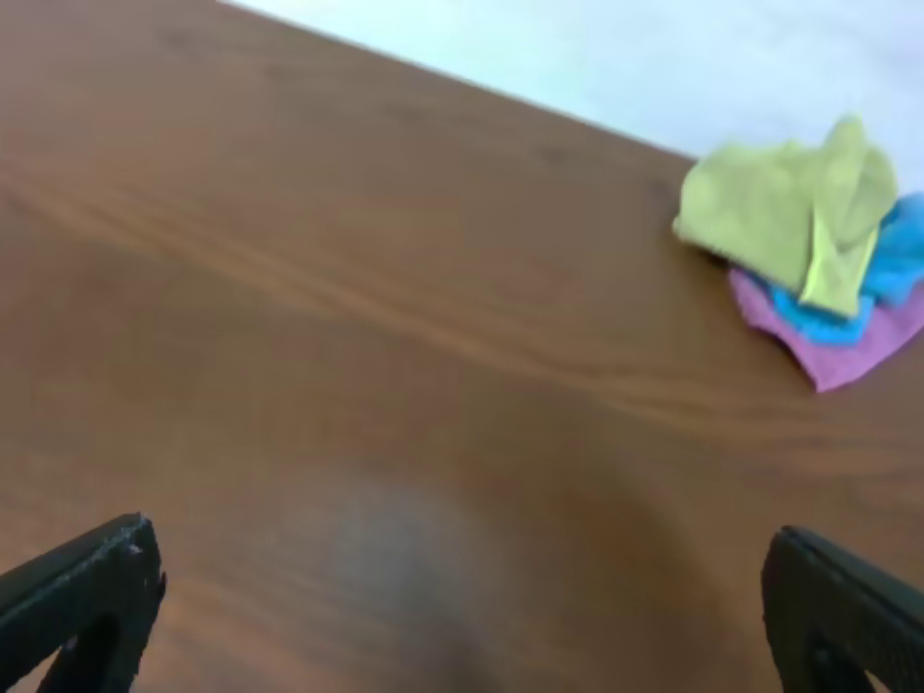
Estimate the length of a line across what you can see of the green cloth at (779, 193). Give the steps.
Real size ≈ 13.6 cm
Edges: (695, 165), (878, 226)
Size in pixels = √((878 - 695)² + (226 - 165)²) = 193 px
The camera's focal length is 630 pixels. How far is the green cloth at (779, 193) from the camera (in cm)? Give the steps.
Depth = focal length × real size / size in pixels = 630 × 13.6 / 193 = 44.4 cm
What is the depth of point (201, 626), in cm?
22.2
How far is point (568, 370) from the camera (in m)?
0.355
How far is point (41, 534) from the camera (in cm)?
23.0
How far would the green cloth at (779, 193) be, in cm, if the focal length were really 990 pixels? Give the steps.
Depth = focal length × real size / size in pixels = 990 × 13.6 / 193 = 69.8 cm
